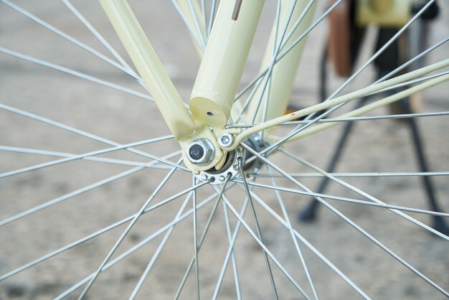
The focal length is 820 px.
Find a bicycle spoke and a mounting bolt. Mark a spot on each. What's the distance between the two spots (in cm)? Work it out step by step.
Bicycle spoke: pixel (344, 199), depth ≈ 51.4 cm
Mounting bolt: pixel (200, 151), depth ≈ 51.9 cm
Gap across the image ≈ 9.6 cm
Depth gap = 51.9 − 51.4 = 0.5 cm
Distance = √(gap across the image² + depth gap²) = √(9.6² + 0.5²) = 9.6 cm
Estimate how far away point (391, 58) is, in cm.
76.6
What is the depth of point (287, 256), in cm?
74.3
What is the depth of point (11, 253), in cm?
75.0
